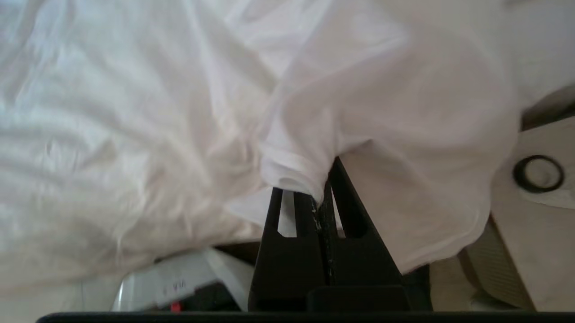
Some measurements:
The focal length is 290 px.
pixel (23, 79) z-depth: 0.458m
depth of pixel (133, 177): 0.406m
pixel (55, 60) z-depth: 0.453m
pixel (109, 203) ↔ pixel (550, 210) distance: 0.635m
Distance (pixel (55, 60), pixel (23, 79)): 0.062m
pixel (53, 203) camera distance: 0.428m
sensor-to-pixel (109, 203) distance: 0.419m
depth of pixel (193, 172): 0.393m
